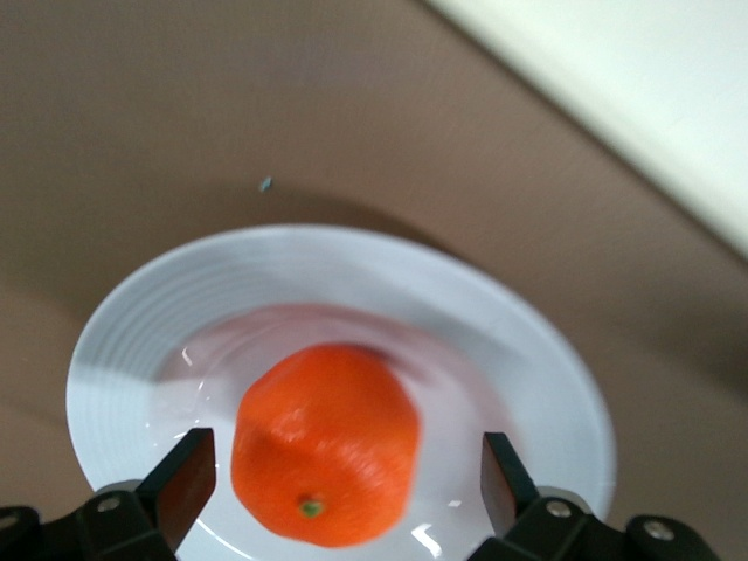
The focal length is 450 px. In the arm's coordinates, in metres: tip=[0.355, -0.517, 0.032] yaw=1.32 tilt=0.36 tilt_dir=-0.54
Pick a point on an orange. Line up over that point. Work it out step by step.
Orange: pixel (329, 444)
Where the gripper would land: (349, 456)
Gap right in the picture ≈ -0.004 m
Gap up in the picture ≈ 0.019 m
Picture right, in the arm's axes = (cos(yaw), sin(yaw)) = (cos(1.32), sin(1.32)) = (0.248, 0.969)
Picture up, in the arm's axes = (-sin(yaw), cos(yaw)) = (-0.969, 0.248)
Move = gap right × picture right + gap up × picture up = -0.004 × (0.248, 0.969) + 0.019 × (-0.969, 0.248) = (-0.019, 0.001) m
New position = tip + move = (0.355, -0.517) + (-0.019, 0.001) = (0.336, -0.516) m
Distance to move = √((-0.019)² + 0.001²) = 0.019 m
Lined up already (within 0.02 m)? 0.019 < 0.02, so yes
